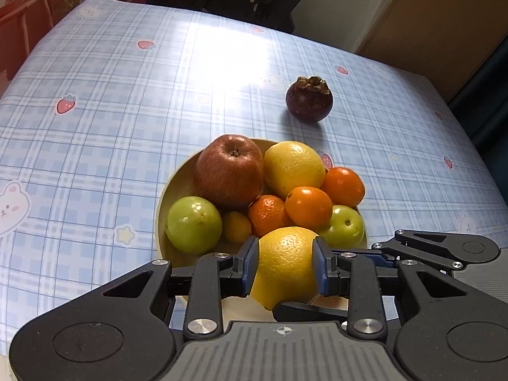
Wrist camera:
(1) Where in the image can you see the mangosteen? Not visible? Then just say 'null'.
Solution: (308, 99)
